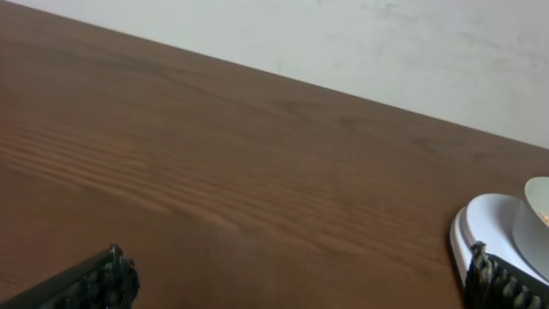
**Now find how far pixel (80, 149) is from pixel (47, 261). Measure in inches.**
around 5.0 inches

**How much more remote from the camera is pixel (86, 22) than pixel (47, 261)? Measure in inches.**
around 13.8 inches

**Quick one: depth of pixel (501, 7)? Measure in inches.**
around 19.5 inches

